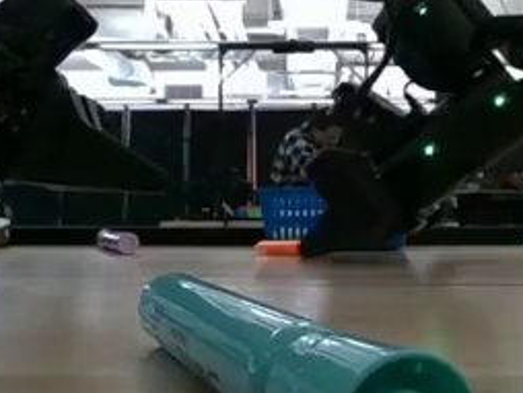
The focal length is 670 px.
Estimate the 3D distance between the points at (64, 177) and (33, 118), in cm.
3.6
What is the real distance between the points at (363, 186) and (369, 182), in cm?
1.5
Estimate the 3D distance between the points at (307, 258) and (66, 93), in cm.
23.7
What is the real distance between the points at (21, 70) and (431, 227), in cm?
33.5
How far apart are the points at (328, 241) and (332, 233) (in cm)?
0.8
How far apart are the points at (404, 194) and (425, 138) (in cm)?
4.2
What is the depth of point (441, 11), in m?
0.47
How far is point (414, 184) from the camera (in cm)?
47.4
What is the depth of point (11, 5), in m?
0.38
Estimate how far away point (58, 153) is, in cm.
37.2
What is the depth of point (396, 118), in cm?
49.1
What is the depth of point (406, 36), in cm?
48.0
